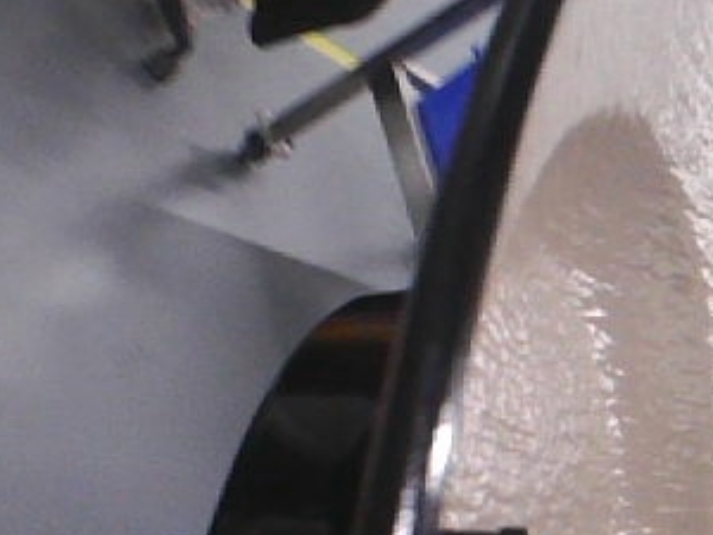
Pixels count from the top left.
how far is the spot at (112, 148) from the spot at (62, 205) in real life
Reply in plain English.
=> About 0.22 m apart.
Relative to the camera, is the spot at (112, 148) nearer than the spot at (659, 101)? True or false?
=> false
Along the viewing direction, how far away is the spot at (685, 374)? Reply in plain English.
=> 0.23 m, roughly.
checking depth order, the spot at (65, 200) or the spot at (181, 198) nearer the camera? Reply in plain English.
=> The spot at (65, 200) sits closer.
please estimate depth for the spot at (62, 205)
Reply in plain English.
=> I'd estimate 1.82 m.
